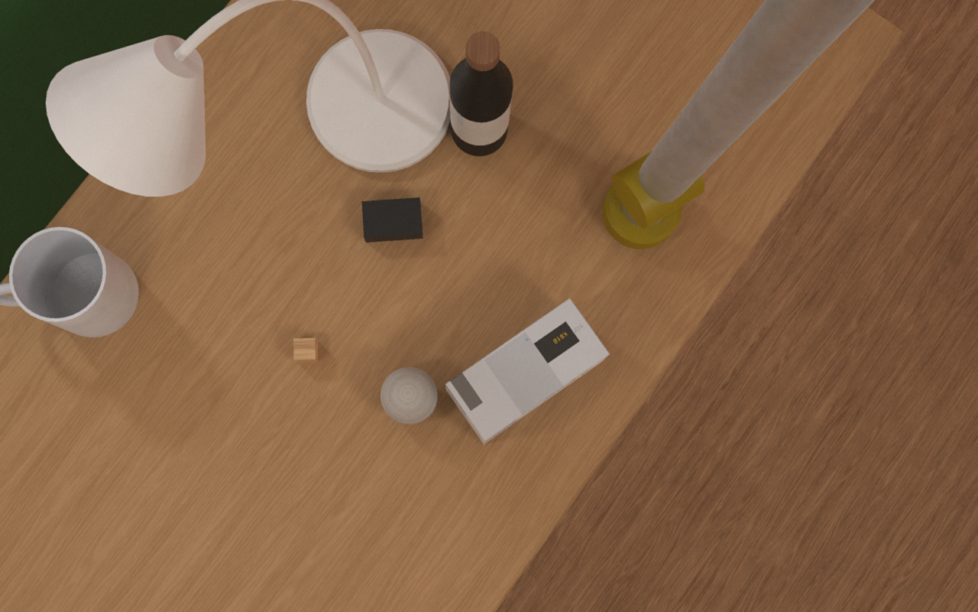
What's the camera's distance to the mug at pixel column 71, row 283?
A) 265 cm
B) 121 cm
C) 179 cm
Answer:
B
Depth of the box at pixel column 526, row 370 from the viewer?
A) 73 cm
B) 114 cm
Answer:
B
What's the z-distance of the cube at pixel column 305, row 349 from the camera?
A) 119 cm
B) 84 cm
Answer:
A
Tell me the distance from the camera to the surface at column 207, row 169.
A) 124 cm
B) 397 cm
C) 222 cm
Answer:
A
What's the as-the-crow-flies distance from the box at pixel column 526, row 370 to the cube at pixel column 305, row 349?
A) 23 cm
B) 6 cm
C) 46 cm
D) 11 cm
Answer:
A
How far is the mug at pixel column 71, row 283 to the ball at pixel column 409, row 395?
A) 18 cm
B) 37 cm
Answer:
B
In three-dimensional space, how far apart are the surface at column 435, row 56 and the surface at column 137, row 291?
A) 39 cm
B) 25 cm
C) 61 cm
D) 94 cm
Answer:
A
